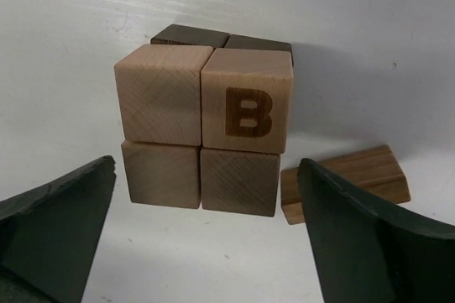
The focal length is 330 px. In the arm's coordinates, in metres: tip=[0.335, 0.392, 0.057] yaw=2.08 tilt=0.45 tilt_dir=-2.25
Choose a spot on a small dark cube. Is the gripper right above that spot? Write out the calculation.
Small dark cube: pixel (175, 34)
Where the gripper would land: (205, 165)
Offset right in the picture ≈ -0.017 m
Offset up in the picture ≈ 0.053 m
Picture right, in the arm's axes = (cos(yaw), sin(yaw)) = (cos(2.08), sin(2.08)) = (-0.487, 0.873)
Picture up, in the arm's axes = (-sin(yaw), cos(yaw)) = (-0.873, -0.487)
Move = offset right * picture right + offset up * picture up = -0.017 * (-0.487, 0.873) + 0.053 * (-0.873, -0.487) = (-0.038, -0.041) m
New position = tip + move = (0.335, 0.392) + (-0.038, -0.041) = (0.297, 0.351) m
Length of the move = sqrt((-0.038)^2 + (-0.041)^2) = 0.056 m
Lined up (within 0.02 m)? 0.056 >= 0.02, so no
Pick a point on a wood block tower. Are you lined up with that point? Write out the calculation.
Wood block tower: pixel (204, 95)
Where the gripper would land: (205, 165)
Offset right in the picture ≈ 0.005 m
Offset up in the picture ≈ 0.042 m
Picture right, in the arm's axes = (cos(yaw), sin(yaw)) = (cos(2.08), sin(2.08)) = (-0.487, 0.873)
Picture up, in the arm's axes = (-sin(yaw), cos(yaw)) = (-0.873, -0.487)
Move = offset right * picture right + offset up * picture up = 0.005 * (-0.487, 0.873) + 0.042 * (-0.873, -0.487) = (-0.039, -0.016) m
New position = tip + move = (0.335, 0.392) + (-0.039, -0.016) = (0.296, 0.376) m
Length of the move = sqrt((-0.039)^2 + (-0.016)^2) = 0.042 m
Lined up (within 0.02 m)? 0.042 >= 0.02, so no
